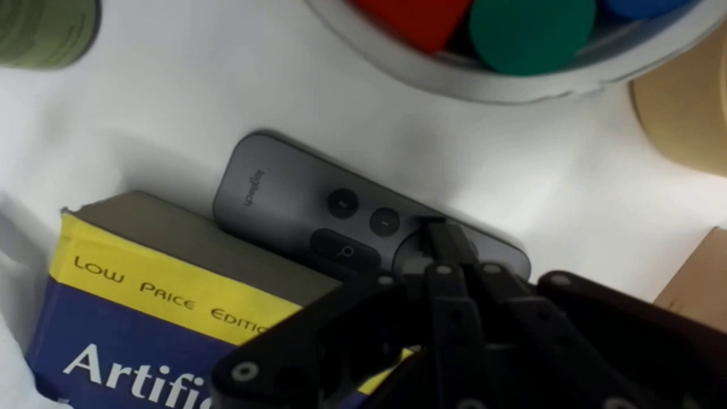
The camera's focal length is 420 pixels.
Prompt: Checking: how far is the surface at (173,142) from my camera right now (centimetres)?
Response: Around 17.5 centimetres.

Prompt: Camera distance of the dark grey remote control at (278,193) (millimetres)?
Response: 176 millimetres or so.

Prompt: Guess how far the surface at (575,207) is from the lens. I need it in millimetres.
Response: Close to 186 millimetres.

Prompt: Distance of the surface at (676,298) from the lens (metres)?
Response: The depth is 0.189 metres.

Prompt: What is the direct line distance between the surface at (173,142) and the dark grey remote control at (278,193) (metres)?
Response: About 0.049 metres apart.

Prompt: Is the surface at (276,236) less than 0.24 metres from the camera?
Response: yep

